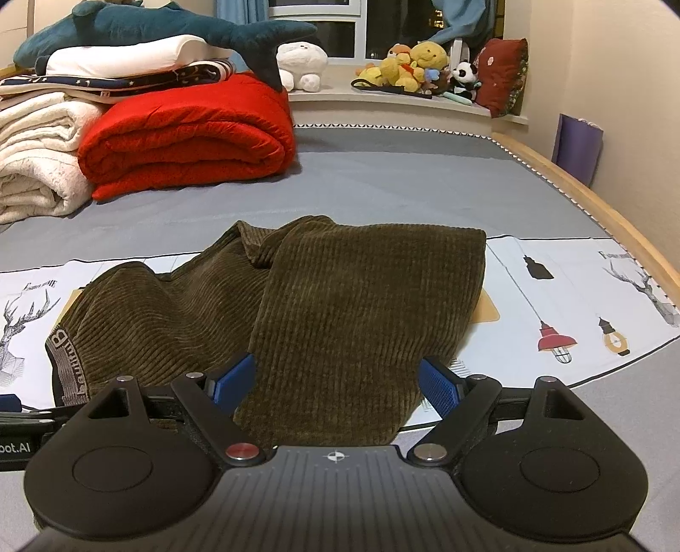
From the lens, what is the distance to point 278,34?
1.949 ft

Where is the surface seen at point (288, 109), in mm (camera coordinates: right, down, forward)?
(-141, -492, 788)

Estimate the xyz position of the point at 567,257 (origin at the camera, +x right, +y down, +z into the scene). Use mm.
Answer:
(435, -53, 493)

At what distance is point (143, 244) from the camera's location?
1.664ft

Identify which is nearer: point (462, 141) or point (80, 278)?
point (80, 278)

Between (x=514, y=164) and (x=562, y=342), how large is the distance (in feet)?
2.562

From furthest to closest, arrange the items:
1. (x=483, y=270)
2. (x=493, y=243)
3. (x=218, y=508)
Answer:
(x=493, y=243) > (x=483, y=270) > (x=218, y=508)

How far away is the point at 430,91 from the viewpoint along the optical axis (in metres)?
1.111

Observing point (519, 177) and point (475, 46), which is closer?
point (519, 177)

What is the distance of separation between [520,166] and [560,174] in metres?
0.158

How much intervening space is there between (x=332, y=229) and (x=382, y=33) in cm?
175.1

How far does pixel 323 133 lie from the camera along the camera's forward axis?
102.4cm

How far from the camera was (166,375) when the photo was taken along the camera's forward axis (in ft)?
0.931

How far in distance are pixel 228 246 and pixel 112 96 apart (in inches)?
24.69

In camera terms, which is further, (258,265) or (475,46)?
(475,46)

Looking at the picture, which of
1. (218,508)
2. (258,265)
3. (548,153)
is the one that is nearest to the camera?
(218,508)

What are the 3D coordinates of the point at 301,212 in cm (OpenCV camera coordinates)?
(-7.1, -13.8, 58.4)

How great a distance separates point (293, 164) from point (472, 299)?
0.623m

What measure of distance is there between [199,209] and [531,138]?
4.096 feet

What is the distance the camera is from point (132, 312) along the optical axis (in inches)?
12.33

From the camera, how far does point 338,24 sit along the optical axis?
1.363 metres

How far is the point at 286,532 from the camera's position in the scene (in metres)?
0.037

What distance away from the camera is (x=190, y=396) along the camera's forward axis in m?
0.078
